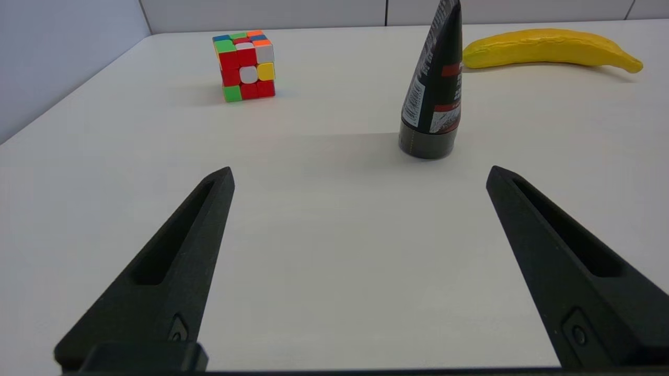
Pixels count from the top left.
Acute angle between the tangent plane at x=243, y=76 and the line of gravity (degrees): 1
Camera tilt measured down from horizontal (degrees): 41
